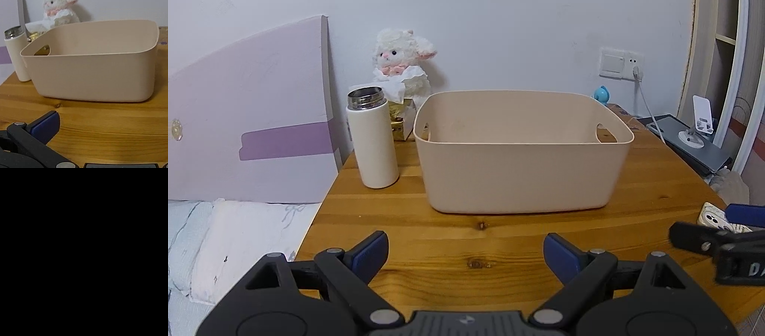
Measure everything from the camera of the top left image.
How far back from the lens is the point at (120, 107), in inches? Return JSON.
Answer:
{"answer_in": 14.3}
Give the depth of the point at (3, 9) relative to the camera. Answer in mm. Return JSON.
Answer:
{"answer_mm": 806}
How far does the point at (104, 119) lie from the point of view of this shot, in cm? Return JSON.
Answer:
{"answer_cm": 34.6}
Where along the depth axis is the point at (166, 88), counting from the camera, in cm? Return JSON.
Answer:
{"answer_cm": 37.5}
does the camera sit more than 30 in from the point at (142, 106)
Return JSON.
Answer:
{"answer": false}
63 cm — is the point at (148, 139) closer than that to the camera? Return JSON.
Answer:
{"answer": true}
